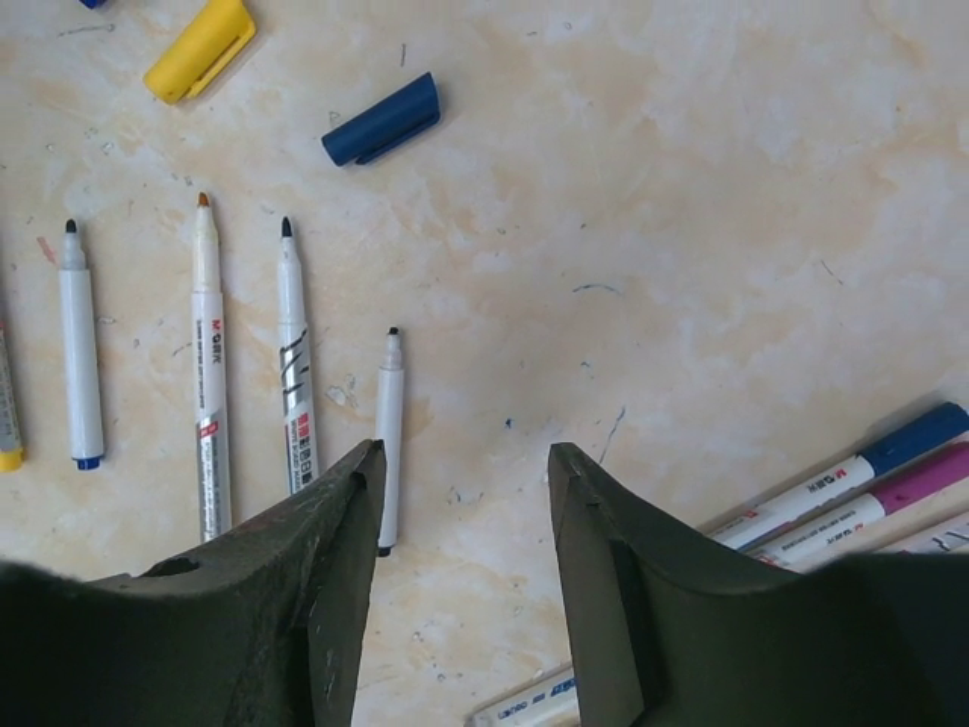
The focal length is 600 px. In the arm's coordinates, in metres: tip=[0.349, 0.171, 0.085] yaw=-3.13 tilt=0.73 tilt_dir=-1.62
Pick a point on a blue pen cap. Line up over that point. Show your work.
Blue pen cap: pixel (947, 423)
Where the gripper would land: (462, 396)
Error right in the picture ≈ 0.179 m
Error up in the picture ≈ -0.009 m
Picture right, in the arm's axes = (cos(yaw), sin(yaw)) = (cos(-3.13), sin(-3.13)) = (-1.000, -0.012)
Picture up, in the arm's axes = (-sin(yaw), cos(yaw)) = (0.012, -1.000)
Move = error right * picture right + error up * picture up = 0.179 * (-1.000, -0.012) + (-0.009) * (0.012, -1.000) = (-0.179, 0.007) m
Target = tip + move = (0.349, 0.171) + (-0.179, 0.007) = (0.170, 0.178) m
Distance to move = sqrt((-0.179)^2 + 0.007^2) = 0.179 m
Lined up to begin with (within 0.02 m)? 0.179 >= 0.02, so no
